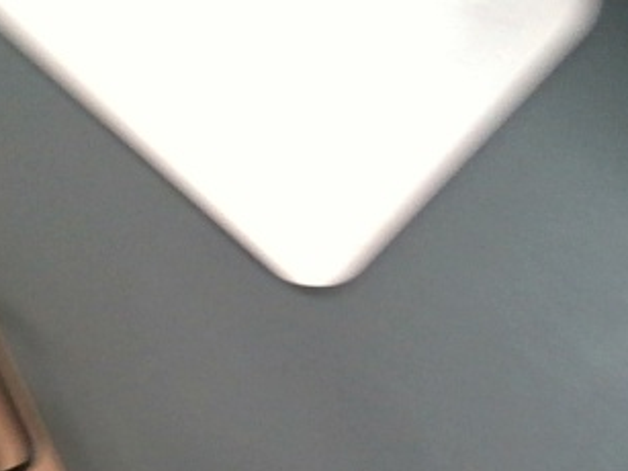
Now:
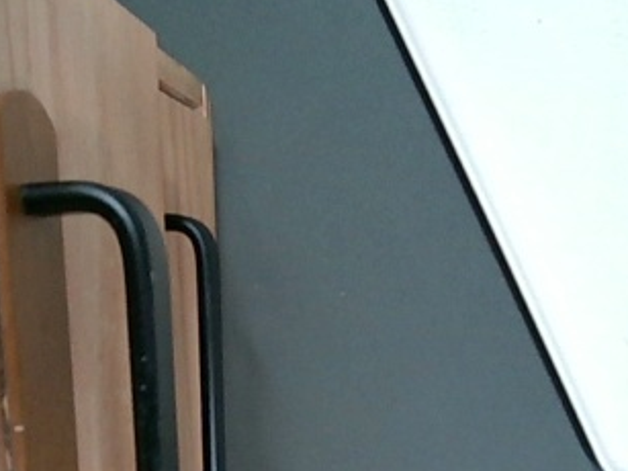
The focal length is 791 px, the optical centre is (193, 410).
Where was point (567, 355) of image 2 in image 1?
[237, 213]
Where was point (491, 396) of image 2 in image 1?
[199, 263]
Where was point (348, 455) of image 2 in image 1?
[119, 351]
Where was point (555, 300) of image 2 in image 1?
[212, 177]
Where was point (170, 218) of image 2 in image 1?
out of view
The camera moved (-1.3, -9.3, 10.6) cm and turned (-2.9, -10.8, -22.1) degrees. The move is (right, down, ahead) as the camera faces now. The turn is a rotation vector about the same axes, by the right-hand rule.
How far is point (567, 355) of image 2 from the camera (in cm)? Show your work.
Match in image 1: (237, 213)
Lens distortion: small
Corrected for the turn = (237, 213) rotated by (2.9, 10.8, 22.1) degrees = (472, 225)
Shift in y = 225 − 355 = -130 px
Pixels from centre = 225 − 410 = -185 px
Depth = (focal length × move down − pixels from centre × move ahead) ÷ shift = (791 × (-9.3) − (-185) × 10.6) ÷ (-130) = (-7356.3 − (-1961)) ÷ (-130) = -5395.3 ÷ (-130) = 41.5 cm
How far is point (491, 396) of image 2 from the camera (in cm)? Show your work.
Match in image 1: (199, 263)
Lens distortion: small
Corrected for the turn = (199, 263) rotated by (2.9, 10.8, 22.1) degrees = (413, 260)
Shift in y = 260 − 396 = -136 px
Pixels from centre = 260 − 410 = -150 px
Depth = (focal length × move down − pixels from centre × move ahead) ÷ shift = (791 × (-9.3) − (-150) × 10.6) ÷ (-136) = (-7356.3 − (-1590)) ÷ (-136) = -5766.3 ÷ (-136) = 42.4 cm
